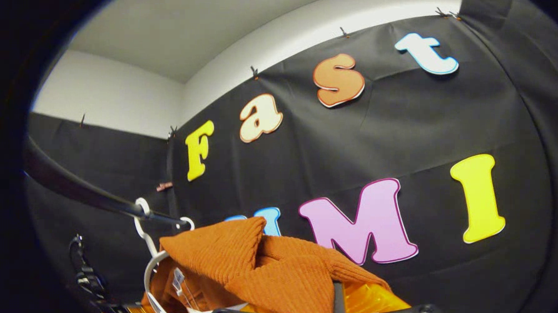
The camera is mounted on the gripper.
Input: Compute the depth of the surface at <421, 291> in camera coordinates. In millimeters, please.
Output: ~347 mm
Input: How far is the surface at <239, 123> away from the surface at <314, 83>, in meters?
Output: ~0.398 m
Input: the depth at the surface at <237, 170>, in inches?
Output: ~34.0 in
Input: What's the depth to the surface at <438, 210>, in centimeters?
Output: ~40.2 cm
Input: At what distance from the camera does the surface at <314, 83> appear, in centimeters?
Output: ~74.7 cm
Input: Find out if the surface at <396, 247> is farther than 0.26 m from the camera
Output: yes
